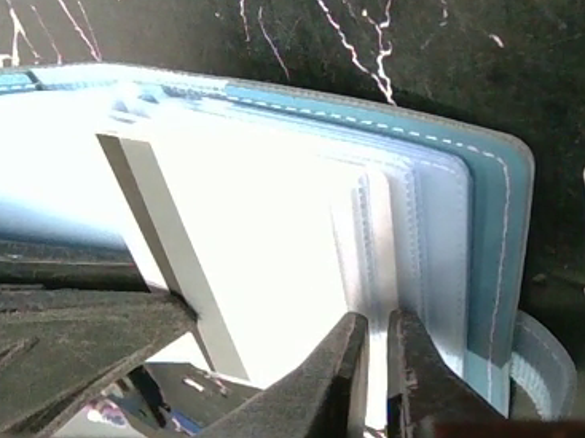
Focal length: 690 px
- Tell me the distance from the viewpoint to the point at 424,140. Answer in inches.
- Maybe 4.7 inches.
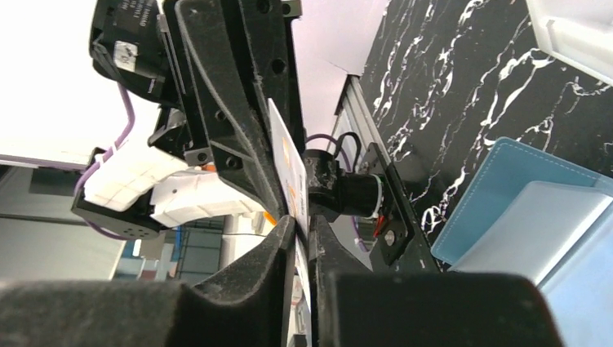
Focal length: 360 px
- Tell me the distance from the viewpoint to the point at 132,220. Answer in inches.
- Maybe 19.1 inches.
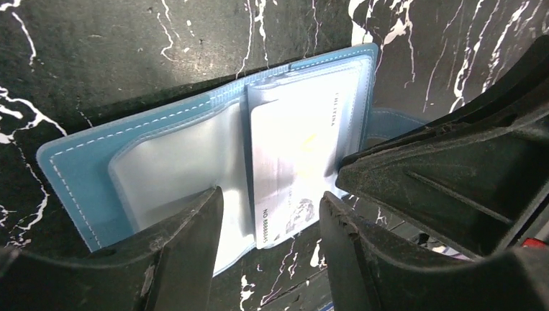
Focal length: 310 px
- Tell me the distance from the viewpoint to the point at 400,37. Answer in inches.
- Maybe 7.2 inches.
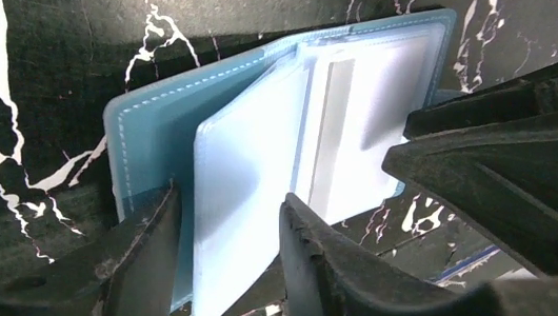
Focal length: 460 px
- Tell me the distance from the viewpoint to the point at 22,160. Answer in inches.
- Maybe 5.3 inches.
